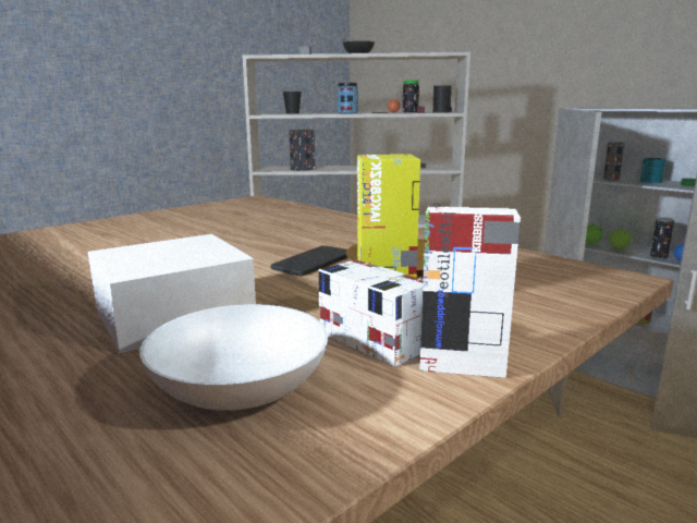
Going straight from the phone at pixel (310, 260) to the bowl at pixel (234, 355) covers 35.6 cm.
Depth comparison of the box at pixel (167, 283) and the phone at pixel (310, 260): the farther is the phone.
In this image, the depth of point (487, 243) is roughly 51.4 cm.
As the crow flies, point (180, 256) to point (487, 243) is 37.8 cm.
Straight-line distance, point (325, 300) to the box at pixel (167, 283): 18.2 cm.
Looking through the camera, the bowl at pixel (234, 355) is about 58.1 cm away.
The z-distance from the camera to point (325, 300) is 63.5 cm.
